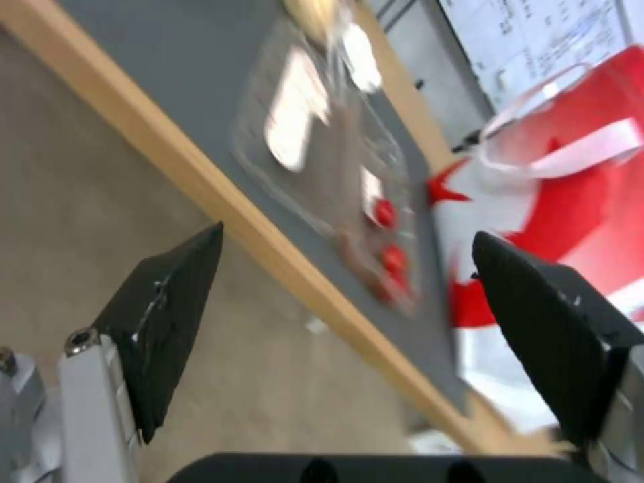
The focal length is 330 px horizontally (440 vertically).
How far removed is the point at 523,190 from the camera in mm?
390

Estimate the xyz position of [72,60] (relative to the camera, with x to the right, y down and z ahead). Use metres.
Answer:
(-0.134, -0.074, 0.177)

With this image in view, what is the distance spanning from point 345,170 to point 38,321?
74.9 cm

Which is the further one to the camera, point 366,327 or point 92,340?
point 366,327

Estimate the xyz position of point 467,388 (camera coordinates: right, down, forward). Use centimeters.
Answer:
(18.7, 13.9, 40.9)

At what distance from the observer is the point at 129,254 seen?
90.9 cm

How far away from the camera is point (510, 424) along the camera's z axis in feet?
1.55

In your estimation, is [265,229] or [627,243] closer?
[265,229]

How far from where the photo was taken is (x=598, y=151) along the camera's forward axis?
322mm

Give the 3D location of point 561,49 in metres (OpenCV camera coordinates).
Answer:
(2.098, -1.242, 2.803)

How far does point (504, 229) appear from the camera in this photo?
1.311 feet

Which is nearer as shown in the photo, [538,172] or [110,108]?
[110,108]

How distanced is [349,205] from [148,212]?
87.0cm

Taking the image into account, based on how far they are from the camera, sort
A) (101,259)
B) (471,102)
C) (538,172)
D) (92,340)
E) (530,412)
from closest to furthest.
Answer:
(92,340) < (538,172) < (530,412) < (101,259) < (471,102)

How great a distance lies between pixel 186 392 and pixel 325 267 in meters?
0.78

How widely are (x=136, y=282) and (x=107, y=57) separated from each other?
0.14 metres

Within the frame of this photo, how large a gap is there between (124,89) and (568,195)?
41.3 cm

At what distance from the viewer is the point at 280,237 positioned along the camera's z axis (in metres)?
0.24

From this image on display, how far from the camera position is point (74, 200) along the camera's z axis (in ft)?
2.79

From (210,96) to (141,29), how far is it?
0.05 m

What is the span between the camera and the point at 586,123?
34.9cm

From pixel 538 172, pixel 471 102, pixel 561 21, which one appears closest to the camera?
pixel 538 172

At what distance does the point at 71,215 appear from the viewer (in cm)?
82.9
